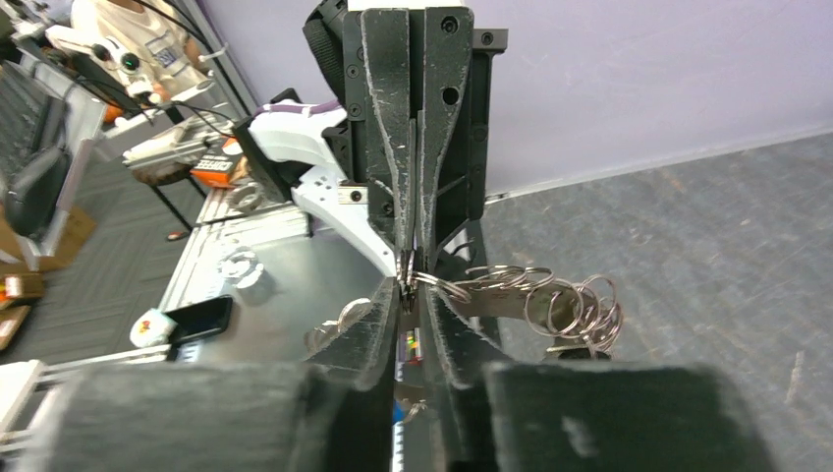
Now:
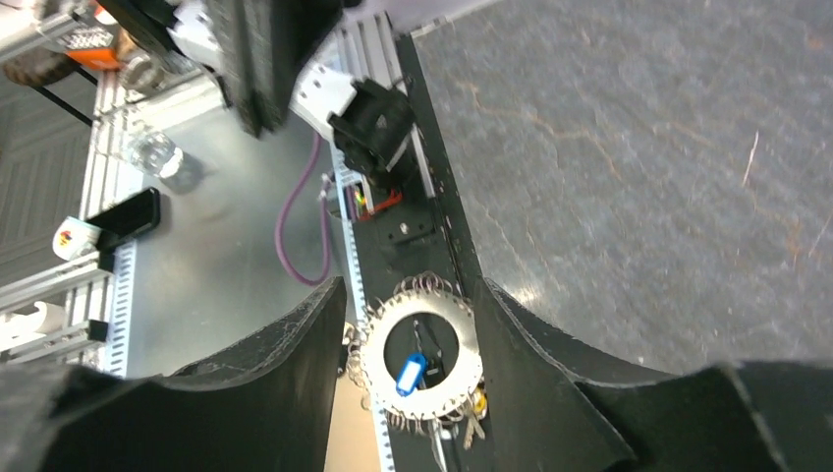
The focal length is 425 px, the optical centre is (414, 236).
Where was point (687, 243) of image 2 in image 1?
hidden
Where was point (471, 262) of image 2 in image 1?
hidden
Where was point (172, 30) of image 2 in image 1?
[294, 188]
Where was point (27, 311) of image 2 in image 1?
hidden
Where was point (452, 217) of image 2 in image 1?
hidden
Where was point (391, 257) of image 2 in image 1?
[432, 406]
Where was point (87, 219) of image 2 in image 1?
[165, 312]
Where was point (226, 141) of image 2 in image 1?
[300, 265]
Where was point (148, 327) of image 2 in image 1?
hidden
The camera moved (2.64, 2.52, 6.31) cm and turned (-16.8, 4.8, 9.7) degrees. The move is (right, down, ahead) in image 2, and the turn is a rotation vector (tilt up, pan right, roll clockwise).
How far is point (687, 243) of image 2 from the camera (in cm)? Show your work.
Same point in image 1: hidden, so can't triangulate
Depth: about 43.8 cm
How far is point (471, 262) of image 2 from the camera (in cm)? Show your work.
Same point in image 1: hidden, so can't triangulate
Depth: about 50.8 cm
